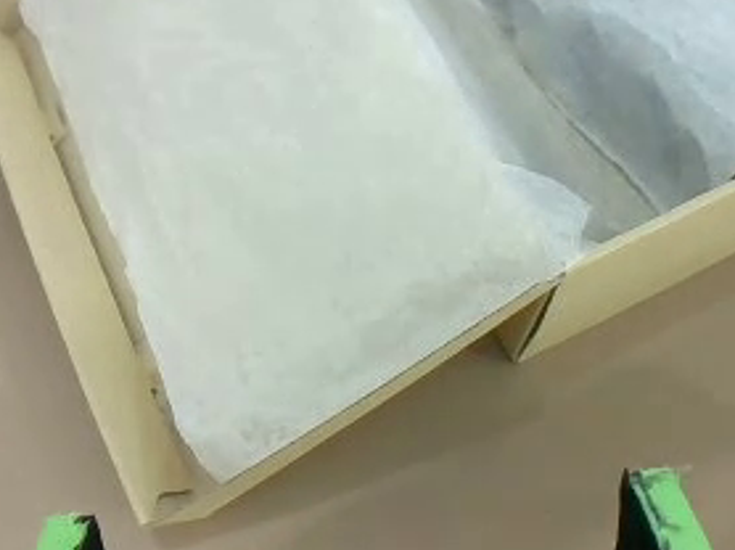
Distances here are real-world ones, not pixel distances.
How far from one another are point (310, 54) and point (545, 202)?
0.457ft

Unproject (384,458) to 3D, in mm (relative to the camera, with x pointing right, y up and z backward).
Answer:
(8, -92, -474)

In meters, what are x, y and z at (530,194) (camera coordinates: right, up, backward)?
(0.069, 0.034, -0.401)

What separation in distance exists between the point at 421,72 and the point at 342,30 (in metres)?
0.050

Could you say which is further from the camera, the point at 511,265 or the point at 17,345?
the point at 17,345

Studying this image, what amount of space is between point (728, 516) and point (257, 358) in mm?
255

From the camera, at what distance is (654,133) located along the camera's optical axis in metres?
0.511

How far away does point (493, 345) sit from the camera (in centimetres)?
50.0

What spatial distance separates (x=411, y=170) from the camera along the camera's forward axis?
0.423 metres

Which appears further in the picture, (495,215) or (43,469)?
(43,469)

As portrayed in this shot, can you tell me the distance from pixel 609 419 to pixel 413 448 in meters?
0.104

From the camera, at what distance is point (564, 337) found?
49.5 centimetres

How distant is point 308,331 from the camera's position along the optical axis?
43.9 centimetres

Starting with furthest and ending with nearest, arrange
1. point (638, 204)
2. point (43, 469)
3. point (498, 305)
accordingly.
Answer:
point (638, 204)
point (43, 469)
point (498, 305)

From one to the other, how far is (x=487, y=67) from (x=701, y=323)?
20.0 cm

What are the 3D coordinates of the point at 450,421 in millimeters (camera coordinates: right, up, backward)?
(42, -75, -483)

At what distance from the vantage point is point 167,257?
1.599 feet

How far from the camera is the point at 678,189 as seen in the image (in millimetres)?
513

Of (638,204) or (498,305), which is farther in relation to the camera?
(638,204)

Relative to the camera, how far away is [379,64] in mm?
437

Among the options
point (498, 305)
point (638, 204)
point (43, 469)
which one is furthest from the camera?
point (638, 204)

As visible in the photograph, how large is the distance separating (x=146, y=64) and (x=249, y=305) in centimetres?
15.3

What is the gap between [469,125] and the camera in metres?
0.415
